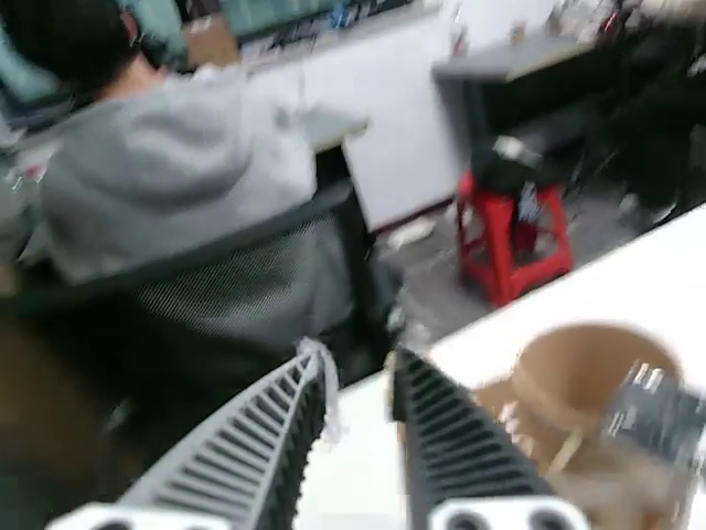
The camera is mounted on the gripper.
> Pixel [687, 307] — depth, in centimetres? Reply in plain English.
Depth: 50 cm.
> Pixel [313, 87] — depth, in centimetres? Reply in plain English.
Depth: 194 cm.
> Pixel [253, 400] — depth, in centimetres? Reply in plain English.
Depth: 11 cm.
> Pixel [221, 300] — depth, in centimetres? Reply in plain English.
Depth: 67 cm.
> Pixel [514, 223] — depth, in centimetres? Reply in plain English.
Depth: 165 cm.
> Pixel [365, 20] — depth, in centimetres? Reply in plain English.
Depth: 199 cm.
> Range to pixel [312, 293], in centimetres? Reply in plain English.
It's 73 cm away.
